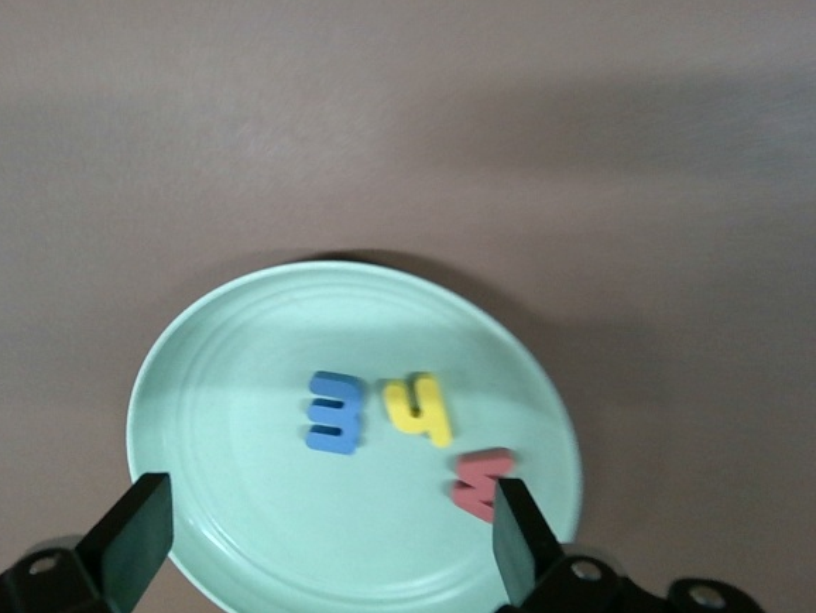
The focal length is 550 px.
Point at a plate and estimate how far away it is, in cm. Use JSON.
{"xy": [302, 538], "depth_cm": 27.5}
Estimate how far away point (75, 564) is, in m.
0.11
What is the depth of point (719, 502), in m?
0.24
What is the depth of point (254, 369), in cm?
25.3
